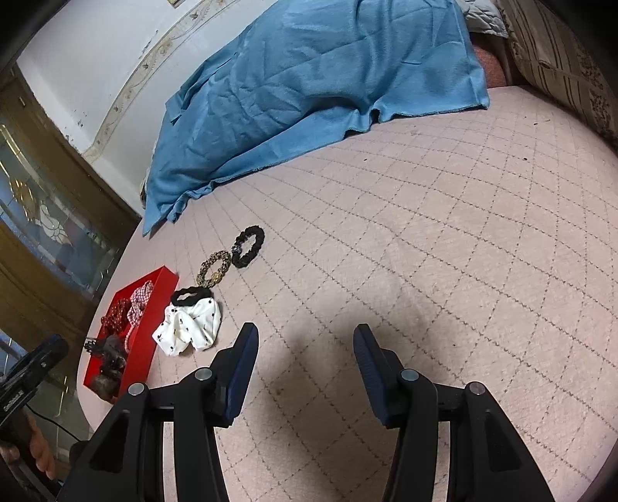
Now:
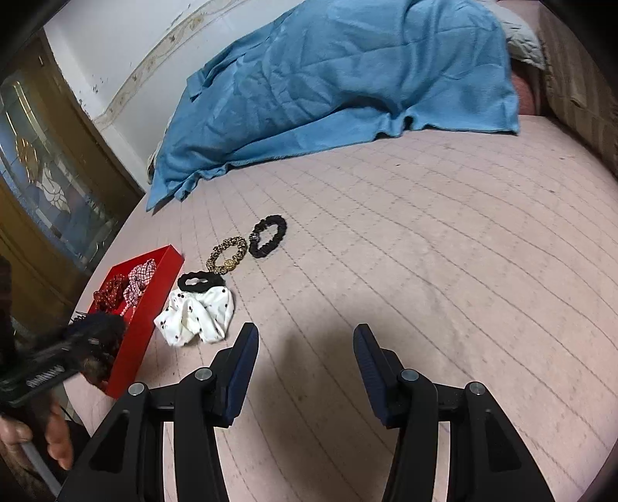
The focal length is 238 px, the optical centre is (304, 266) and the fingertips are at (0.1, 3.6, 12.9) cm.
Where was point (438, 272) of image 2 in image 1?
[403, 260]
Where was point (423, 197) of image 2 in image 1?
[389, 188]
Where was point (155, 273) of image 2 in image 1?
[152, 293]
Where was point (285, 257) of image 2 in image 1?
[263, 264]
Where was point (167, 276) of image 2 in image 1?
[164, 295]
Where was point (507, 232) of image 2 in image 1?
[476, 209]
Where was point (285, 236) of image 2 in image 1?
[263, 244]
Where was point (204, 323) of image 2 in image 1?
[193, 332]
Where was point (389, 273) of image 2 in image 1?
[355, 267]
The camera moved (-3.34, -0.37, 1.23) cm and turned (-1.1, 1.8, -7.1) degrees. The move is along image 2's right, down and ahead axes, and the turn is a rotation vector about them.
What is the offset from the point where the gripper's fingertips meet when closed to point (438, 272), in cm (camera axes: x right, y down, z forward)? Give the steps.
Match in image 1: (403, 260)
Lens distortion: too large to triangulate
Depth ≈ 16.8 cm
Right of the camera ≈ 10.6 cm
Down from the camera ≈ 0.5 cm
From the fingertips = (right, down, depth) − fingertips = (10.6, 0.5, 16.8) − (0.1, 3.6, 12.9) = (10.5, -3.1, 3.9) cm
If I closed now, would that point be between the fingertips? no
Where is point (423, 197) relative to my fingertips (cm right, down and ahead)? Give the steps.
Match in image 1: (389, 188)
Lens distortion: too large to triangulate
Depth ≈ 22.4 cm
Right of the camera ≈ 12.7 cm
Down from the camera ≈ -7.3 cm
From the fingertips = (right, down, depth) − fingertips = (12.7, -7.3, 22.4) − (0.1, 3.6, 12.9) = (12.6, -10.9, 9.5) cm
If I closed now, would that point be between the fingertips? no
